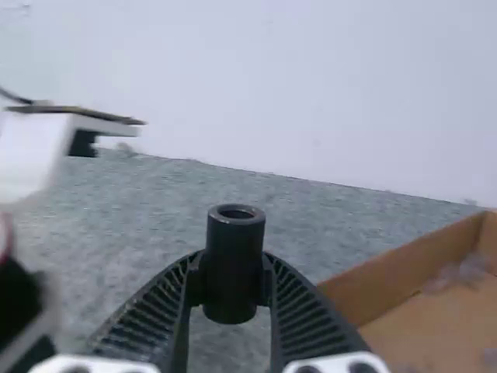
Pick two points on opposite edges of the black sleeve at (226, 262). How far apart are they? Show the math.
Real span ~ 2.2 cm
Edge pixels: (201, 258), (262, 269)
Span in pixels = sqrt((262 - 201)**2 + (269 - 258)**2) = 62 px
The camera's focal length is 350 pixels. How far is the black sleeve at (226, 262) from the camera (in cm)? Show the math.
Depth = focal length * real span / span in pixels = 350 * 2.2 / 62 = 12.4 cm
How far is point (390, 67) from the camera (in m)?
0.43
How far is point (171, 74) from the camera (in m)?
0.55
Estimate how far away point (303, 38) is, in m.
0.46
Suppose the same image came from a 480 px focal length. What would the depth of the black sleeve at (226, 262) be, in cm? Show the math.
Depth = focal length * real span / span in pixels = 480 * 2.2 / 62 = 17.0 cm
